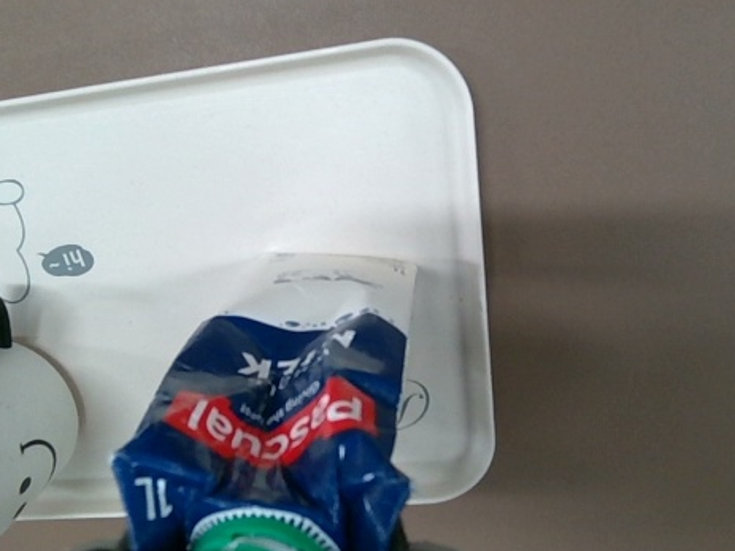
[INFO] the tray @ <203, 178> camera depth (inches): 11.2
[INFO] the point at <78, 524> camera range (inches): 13.1
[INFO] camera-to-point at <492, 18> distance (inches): 10.5
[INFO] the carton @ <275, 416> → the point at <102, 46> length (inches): 8.7
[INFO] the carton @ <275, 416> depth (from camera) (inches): 5.2
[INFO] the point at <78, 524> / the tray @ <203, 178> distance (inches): 8.4
